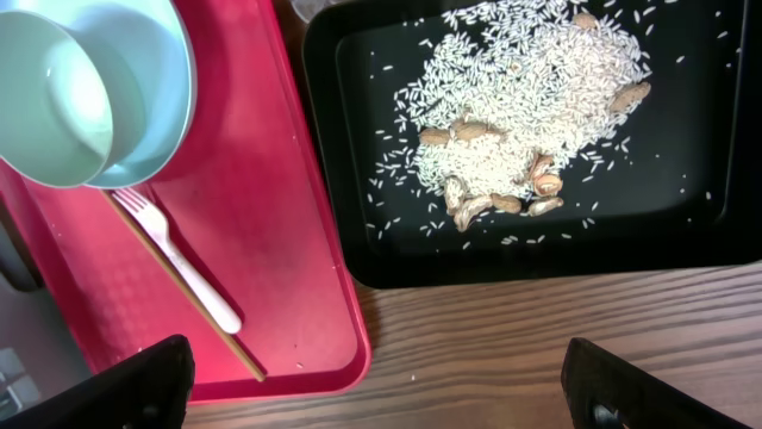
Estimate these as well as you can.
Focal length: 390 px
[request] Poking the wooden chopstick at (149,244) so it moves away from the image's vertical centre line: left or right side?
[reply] right
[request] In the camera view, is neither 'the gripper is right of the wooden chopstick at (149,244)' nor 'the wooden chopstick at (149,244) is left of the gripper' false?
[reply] yes
